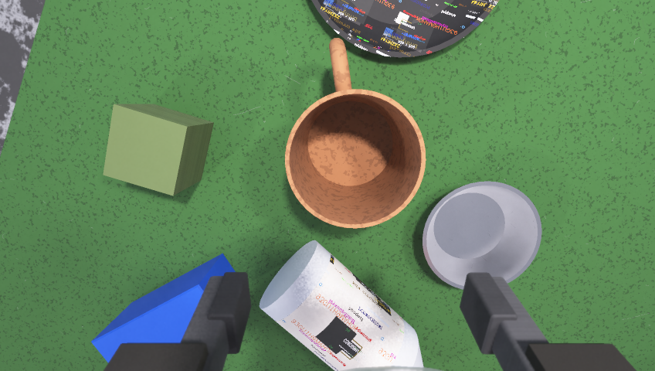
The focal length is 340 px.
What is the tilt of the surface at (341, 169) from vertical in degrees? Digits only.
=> 90
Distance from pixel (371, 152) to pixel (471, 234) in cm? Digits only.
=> 11.6
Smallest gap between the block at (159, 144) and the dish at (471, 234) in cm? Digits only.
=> 19.0
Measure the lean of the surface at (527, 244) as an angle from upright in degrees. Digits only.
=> 22
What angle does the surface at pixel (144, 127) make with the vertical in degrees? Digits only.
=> 90
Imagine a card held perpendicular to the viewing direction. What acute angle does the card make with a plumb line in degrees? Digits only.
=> 76
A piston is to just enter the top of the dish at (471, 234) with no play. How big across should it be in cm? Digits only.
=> 8.7
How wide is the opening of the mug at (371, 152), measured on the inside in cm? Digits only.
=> 7.7
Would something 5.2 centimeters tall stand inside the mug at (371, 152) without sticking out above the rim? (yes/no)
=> yes
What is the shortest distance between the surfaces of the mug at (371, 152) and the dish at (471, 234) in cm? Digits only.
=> 4.1
